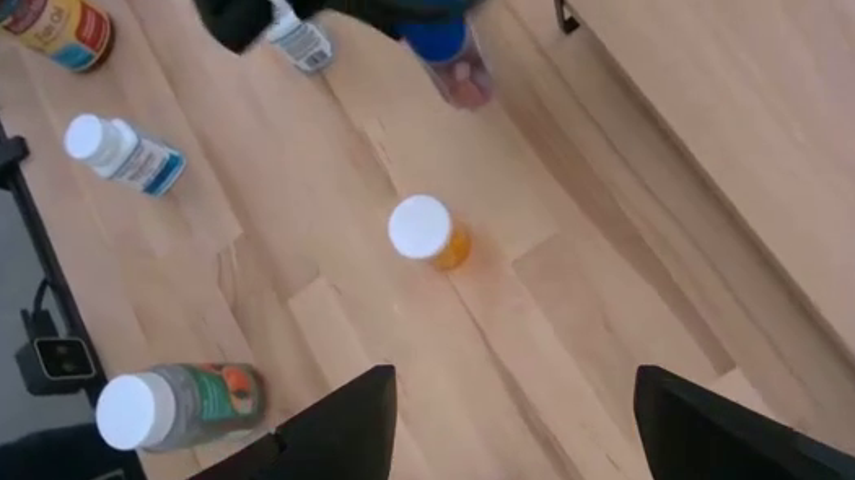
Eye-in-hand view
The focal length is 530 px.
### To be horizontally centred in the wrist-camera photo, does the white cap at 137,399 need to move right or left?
right

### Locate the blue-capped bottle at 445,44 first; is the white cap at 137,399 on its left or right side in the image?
left

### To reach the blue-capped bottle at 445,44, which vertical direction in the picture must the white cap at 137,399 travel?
up

